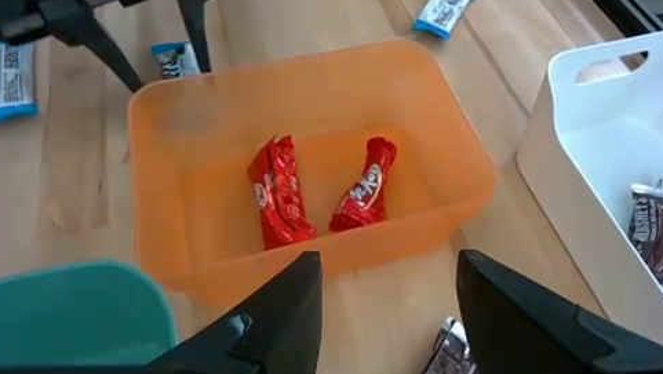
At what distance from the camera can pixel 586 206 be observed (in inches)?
9.63

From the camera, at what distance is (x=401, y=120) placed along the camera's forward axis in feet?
1.078

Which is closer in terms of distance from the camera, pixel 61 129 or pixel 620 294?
pixel 620 294

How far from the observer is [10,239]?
287 millimetres

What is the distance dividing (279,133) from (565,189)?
0.626 feet

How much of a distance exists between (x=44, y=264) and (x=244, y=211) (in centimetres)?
12.2

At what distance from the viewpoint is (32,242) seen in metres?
0.286

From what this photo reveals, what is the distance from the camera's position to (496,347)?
0.083 metres

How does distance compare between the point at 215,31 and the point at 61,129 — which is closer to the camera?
the point at 61,129

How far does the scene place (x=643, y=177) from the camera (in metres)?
0.306

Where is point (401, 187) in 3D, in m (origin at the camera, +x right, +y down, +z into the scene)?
(0.048, 0.000, 0.304)

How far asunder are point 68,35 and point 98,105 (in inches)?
2.40

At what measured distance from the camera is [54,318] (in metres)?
0.211

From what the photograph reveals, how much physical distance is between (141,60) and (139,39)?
0.026m

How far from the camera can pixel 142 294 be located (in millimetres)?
195

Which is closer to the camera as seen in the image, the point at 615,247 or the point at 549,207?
the point at 615,247

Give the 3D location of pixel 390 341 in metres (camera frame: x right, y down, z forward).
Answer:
(0.034, 0.088, 0.250)

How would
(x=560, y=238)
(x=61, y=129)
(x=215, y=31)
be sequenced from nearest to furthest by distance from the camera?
(x=560, y=238), (x=61, y=129), (x=215, y=31)

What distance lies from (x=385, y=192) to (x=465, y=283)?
202mm

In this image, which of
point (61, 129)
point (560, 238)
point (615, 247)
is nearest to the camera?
point (615, 247)

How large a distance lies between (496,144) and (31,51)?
37.3 centimetres

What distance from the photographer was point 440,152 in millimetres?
288

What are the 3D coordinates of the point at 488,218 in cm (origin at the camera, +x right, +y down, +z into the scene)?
(10.5, 2.1, 29.3)
